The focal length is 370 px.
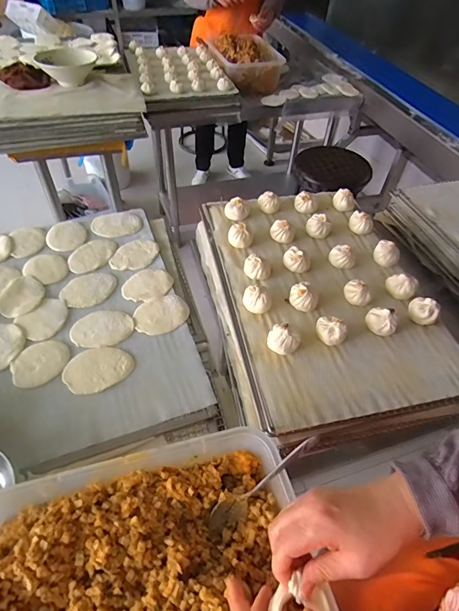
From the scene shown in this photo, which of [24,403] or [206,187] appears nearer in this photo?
[24,403]

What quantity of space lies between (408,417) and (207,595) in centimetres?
42.6

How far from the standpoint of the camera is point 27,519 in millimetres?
453

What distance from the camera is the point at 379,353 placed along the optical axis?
683 mm

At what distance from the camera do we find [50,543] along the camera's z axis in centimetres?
41.3

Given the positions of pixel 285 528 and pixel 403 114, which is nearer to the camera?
pixel 285 528

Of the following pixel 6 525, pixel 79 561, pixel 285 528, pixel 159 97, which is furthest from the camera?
pixel 159 97

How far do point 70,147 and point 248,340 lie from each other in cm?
108.8

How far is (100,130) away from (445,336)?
1254mm

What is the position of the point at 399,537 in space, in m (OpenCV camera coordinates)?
(0.148, 0.203, 0.325)

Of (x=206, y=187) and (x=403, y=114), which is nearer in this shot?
(x=403, y=114)

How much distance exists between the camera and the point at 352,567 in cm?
32.2

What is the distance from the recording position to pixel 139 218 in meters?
0.96

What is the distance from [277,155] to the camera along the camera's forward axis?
274.3 centimetres

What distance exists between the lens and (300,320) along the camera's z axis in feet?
2.42

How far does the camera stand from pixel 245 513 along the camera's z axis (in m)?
0.48

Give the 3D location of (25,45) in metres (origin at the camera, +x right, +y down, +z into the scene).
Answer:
(-0.909, -1.160, 1.666)

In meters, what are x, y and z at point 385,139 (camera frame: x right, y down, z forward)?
(0.857, -0.915, 2.049)

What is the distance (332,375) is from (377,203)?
6.383ft

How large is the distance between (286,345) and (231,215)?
396 millimetres

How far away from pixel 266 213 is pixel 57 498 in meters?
0.73

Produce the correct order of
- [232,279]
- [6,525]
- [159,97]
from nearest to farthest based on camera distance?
[6,525] → [232,279] → [159,97]

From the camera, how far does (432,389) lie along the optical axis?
640 mm
